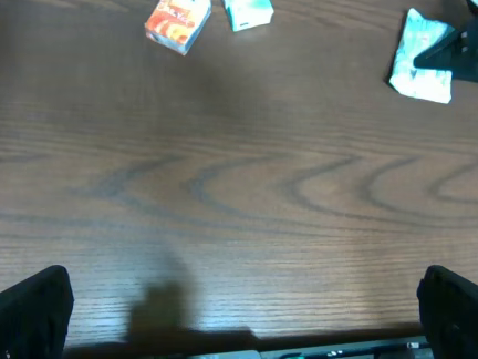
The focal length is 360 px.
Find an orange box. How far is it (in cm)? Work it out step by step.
Position in the image: (176, 21)
Edge pixels: (157, 5), (199, 30)
Apparent size = √((199 - 157)² + (30 - 5)²) = 49 px
Physical size ≈ 5.5 cm
Distance from the camera = focal length × physical size / apparent size = 360 × 5.5 / 49 = 40.4 cm
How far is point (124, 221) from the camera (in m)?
0.386
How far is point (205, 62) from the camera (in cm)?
44.1
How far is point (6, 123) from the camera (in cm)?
38.4
